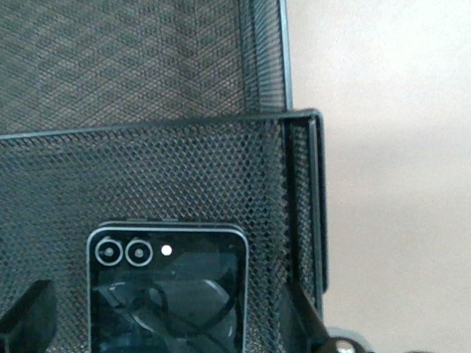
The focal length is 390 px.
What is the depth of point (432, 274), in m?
0.328
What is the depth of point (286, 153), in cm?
17.5
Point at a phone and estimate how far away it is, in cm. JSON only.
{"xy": [169, 281], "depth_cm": 17.1}
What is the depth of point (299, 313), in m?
0.123
